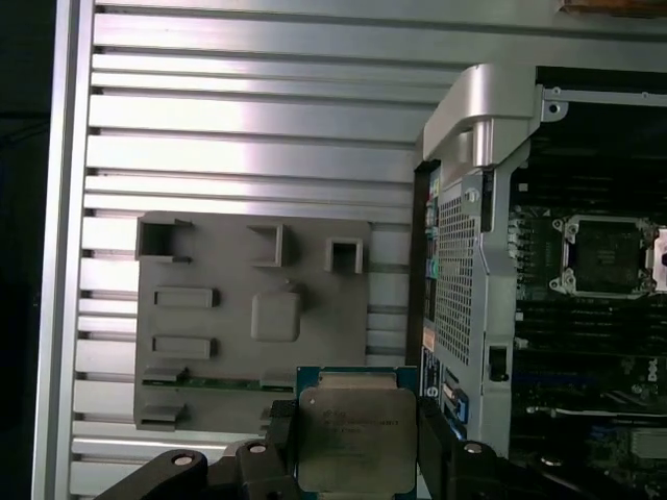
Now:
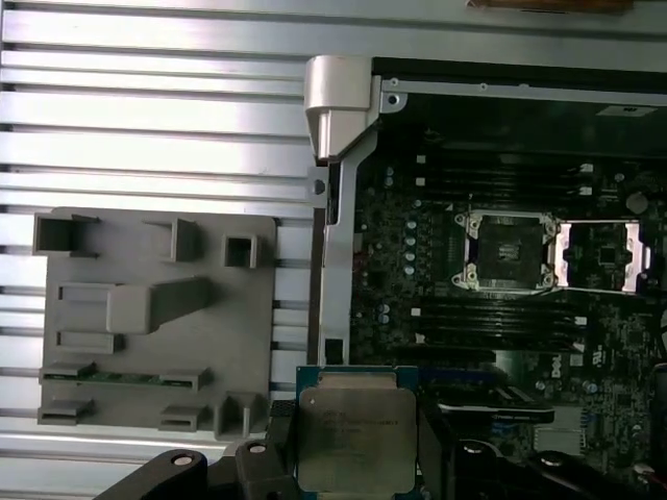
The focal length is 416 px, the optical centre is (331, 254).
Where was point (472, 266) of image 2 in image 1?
[570, 270]
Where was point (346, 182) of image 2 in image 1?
[499, 191]
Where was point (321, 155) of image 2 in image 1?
[477, 163]
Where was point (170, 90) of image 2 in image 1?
[262, 93]
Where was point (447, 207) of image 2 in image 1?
[545, 213]
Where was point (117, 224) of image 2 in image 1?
[209, 228]
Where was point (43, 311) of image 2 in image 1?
[134, 316]
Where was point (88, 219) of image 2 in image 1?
[183, 223]
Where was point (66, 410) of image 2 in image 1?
[165, 416]
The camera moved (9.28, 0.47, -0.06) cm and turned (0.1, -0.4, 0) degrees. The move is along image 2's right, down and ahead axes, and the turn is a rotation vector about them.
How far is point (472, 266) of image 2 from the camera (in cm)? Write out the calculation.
Same point in image 1: (570, 270)
Lens distortion: small
Corrected for the turn = (570, 270) rotated by (-0.1, 0.4, 0) degrees = (574, 271)
Disparity in x = 574 - 472 = 102 px
Pixels from centre = 574 - 331 = 243 px
Depth = (focal length * move right - pixels from centre * move ahead) / disparity = (416 * 9.28 - 243 * (-0.06)) / 102 = (3860.48 - (-14.58)) / 102 = 3875.06 / 102 = 38.0 cm
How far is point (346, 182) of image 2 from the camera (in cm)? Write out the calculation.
Same point in image 1: (499, 191)
Lens distortion: small
Corrected for the turn = (499, 191) rotated by (-0.1, 0.4, 0) degrees = (502, 192)
Disparity in x = 502 - 346 = 156 px
Pixels from centre = 502 - 331 = 171 px
Depth = (focal length * move right - pixels from centre * move ahead) / disparity = (416 * 9.28 - 171 * (-0.06)) / 156 = (3860.48 - (-10.26)) / 156 = 3870.74 / 156 = 24.8 cm
